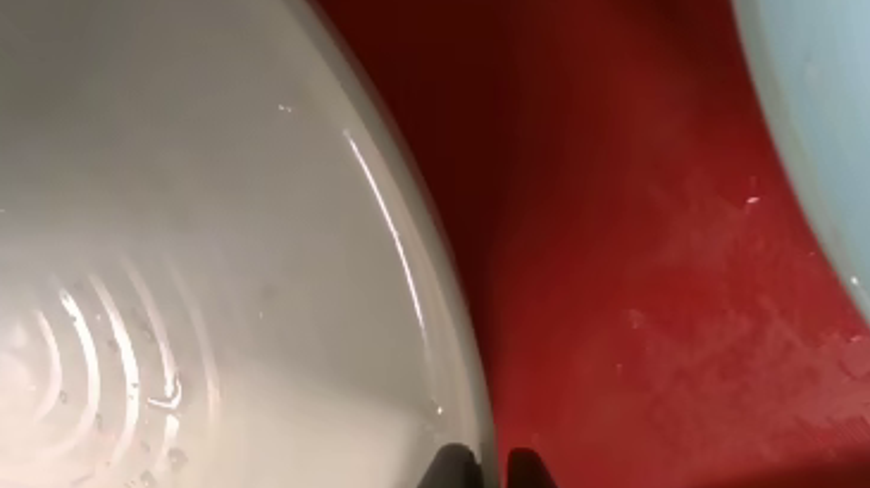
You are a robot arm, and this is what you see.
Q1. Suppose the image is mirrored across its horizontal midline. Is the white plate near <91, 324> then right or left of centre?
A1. left

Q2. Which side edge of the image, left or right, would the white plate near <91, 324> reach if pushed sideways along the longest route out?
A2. right

